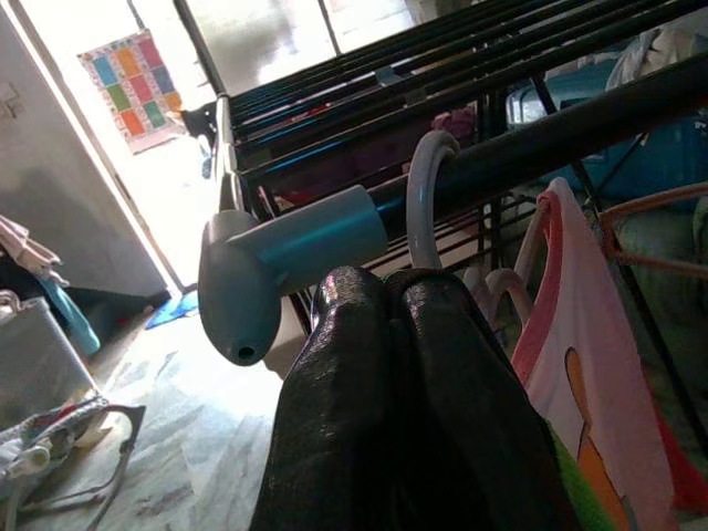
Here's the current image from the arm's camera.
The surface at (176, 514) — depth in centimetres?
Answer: 114.5
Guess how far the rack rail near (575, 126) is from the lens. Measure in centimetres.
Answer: 17.6
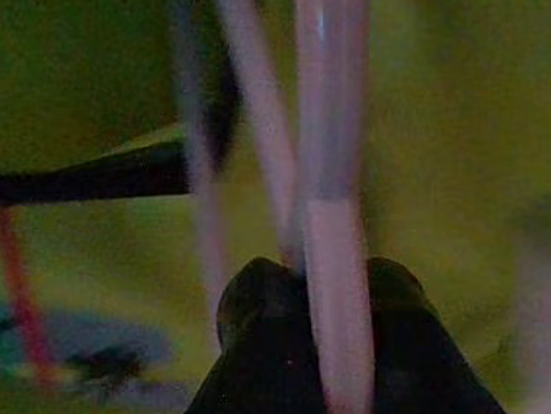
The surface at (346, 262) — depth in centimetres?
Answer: 6.5
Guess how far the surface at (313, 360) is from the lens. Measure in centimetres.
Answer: 6.4
